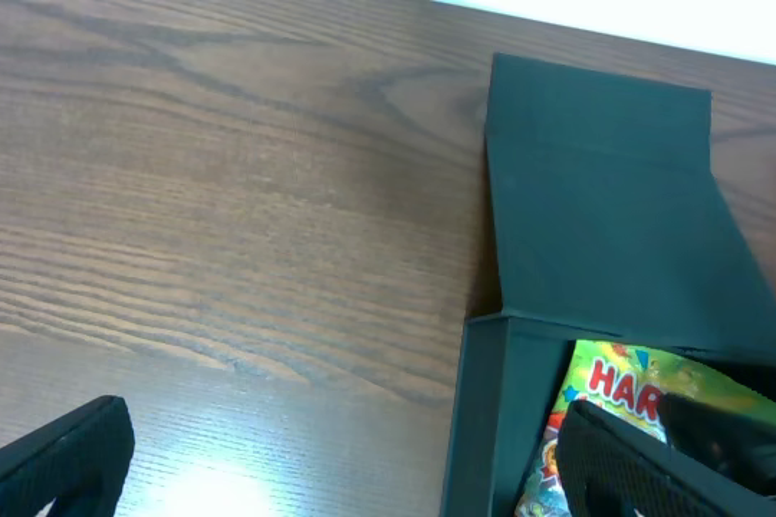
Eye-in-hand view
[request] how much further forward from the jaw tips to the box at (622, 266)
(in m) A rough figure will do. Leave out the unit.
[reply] 0.23
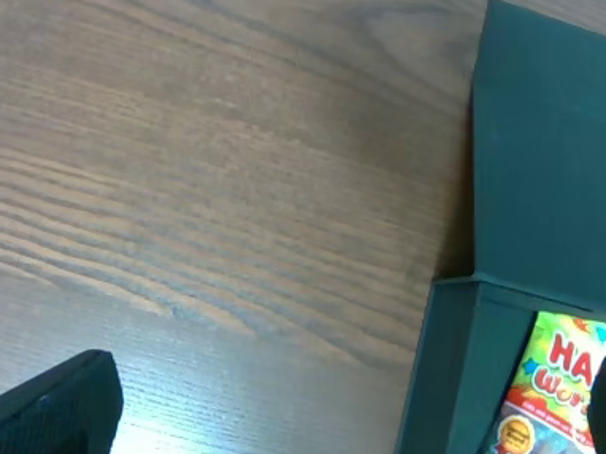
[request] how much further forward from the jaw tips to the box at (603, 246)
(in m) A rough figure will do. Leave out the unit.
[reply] 0.23
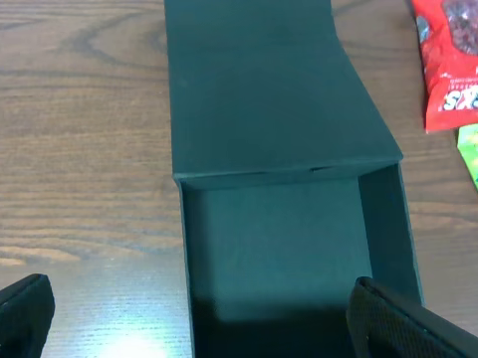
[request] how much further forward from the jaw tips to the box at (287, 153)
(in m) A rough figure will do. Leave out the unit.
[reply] 0.20
